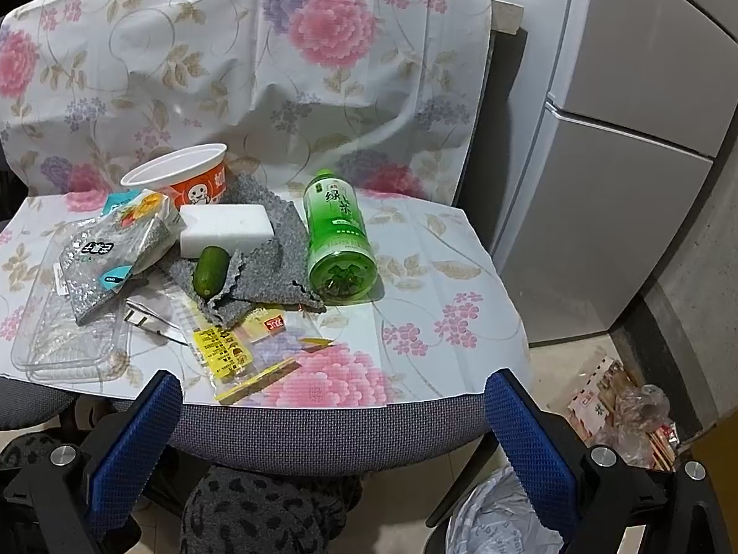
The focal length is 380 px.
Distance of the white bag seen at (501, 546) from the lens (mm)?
The white bag seen at (501, 546) is at a depth of 410 millimeters.

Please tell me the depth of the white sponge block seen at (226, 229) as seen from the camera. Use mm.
From the viewpoint of this photo, the white sponge block seen at (226, 229) is 388 millimeters away.

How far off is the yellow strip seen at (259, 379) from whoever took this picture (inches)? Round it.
The yellow strip seen at (259, 379) has a depth from the camera of 12 inches.

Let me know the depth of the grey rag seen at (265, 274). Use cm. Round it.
From where the picture was taken, the grey rag seen at (265, 274) is about 36 centimeters away.

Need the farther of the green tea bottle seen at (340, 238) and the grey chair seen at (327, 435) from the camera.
Of the green tea bottle seen at (340, 238) and the grey chair seen at (327, 435), the one farther from the camera is the green tea bottle.

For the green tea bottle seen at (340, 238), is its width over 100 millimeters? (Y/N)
N

